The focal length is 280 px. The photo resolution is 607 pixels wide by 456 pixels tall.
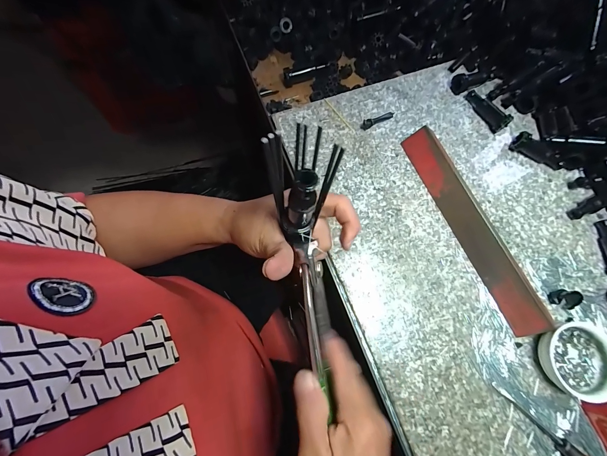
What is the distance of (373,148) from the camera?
0.367 m

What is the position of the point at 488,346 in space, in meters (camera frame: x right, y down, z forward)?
(0.201, 0.129, 0.305)

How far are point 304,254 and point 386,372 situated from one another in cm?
17.4

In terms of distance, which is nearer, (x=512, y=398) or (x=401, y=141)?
(x=512, y=398)

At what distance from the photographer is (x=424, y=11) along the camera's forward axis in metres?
0.406

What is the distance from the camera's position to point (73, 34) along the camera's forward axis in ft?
2.597

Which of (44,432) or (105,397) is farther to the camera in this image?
(105,397)

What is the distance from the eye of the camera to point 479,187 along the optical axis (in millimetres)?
360

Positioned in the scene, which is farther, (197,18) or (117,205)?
(197,18)

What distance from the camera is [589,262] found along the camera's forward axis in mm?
341

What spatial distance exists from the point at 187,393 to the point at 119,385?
0.058m

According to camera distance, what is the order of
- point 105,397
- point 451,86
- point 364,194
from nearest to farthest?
point 105,397 < point 364,194 < point 451,86

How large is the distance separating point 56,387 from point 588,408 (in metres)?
0.454

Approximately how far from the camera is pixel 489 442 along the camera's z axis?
0.923 feet

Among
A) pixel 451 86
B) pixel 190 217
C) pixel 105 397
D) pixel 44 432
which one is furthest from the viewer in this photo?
pixel 451 86

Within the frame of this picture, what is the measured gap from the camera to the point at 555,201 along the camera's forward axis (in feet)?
1.185

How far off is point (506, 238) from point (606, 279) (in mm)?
122

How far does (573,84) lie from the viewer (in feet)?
1.176

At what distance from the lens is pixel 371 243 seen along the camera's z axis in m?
0.330

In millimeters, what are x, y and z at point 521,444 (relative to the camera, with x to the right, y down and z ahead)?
(218, 217, 281)

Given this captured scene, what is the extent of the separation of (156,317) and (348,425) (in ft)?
0.540

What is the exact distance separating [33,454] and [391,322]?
0.930 ft

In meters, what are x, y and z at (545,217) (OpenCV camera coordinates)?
(0.304, -0.013, 0.353)
